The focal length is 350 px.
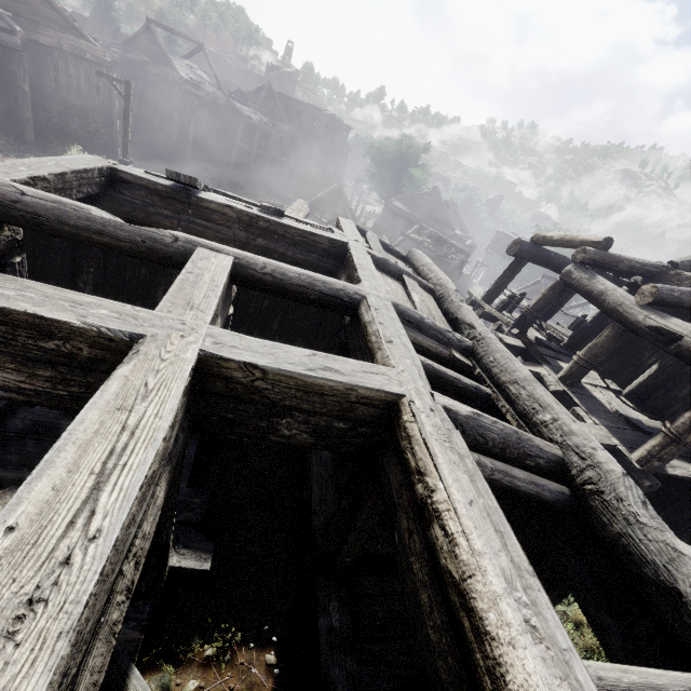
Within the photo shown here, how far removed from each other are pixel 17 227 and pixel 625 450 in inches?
386

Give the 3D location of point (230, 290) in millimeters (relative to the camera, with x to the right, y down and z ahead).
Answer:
(-1474, -699, 4430)

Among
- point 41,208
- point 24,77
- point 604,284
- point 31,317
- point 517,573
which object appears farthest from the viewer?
point 24,77

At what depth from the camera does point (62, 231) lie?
378 cm

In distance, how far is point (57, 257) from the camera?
250 inches

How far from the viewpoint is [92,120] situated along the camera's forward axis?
21.3 meters

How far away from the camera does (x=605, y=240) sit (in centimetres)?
840

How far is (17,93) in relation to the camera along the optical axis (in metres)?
18.2

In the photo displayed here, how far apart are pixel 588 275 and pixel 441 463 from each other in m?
8.09

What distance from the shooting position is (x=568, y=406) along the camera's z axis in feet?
25.0

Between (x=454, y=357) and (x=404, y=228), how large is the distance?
42630 millimetres

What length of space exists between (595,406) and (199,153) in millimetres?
38095

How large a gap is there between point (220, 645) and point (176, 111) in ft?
122

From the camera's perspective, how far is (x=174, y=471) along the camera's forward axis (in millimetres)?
2305

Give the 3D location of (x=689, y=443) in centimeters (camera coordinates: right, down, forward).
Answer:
(553, 157, 556)

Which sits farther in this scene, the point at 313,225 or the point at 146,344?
the point at 313,225

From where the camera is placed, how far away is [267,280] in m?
4.34

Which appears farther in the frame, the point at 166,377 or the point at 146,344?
the point at 146,344

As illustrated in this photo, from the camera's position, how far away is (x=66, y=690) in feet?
3.99

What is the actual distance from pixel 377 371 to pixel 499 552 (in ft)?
5.38

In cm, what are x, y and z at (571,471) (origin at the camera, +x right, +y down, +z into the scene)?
(236, 131, 361)

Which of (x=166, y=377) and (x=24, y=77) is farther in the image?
(x=24, y=77)

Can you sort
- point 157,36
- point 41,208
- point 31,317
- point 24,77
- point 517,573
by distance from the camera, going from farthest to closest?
point 157,36 > point 24,77 > point 41,208 > point 31,317 > point 517,573
